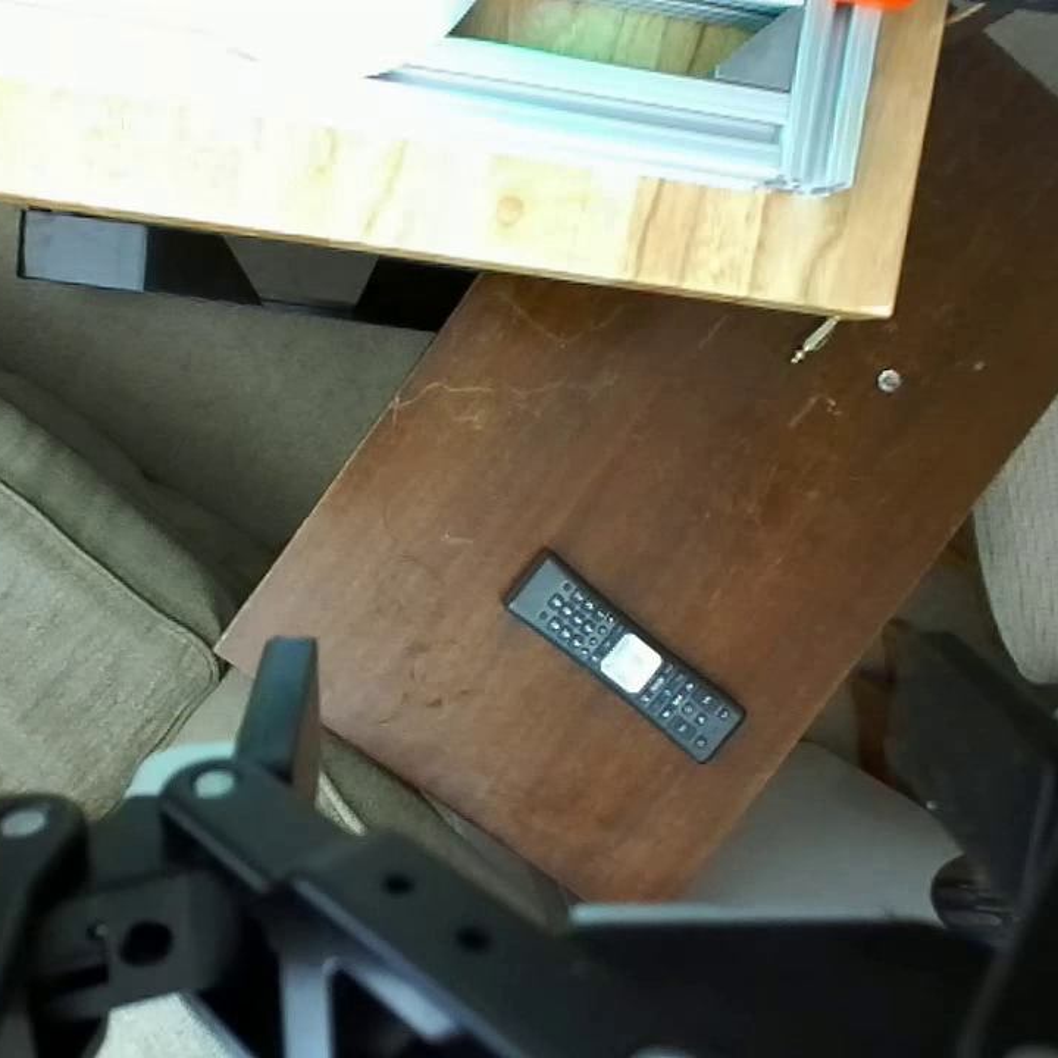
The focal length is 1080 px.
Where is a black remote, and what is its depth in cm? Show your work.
Location: (556, 604)
Edge pixels: (523, 576), (725, 738)
Span in pixels = sqrt((725 - 523)**2 + (738 - 576)**2) = 259 px
Real span ~ 18.7 cm
Distance = focal length * real span / span in pixels = 1080 * 18.7 / 259 = 78.0 cm
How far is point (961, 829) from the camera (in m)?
0.142
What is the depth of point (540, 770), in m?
0.782
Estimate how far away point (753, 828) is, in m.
1.065
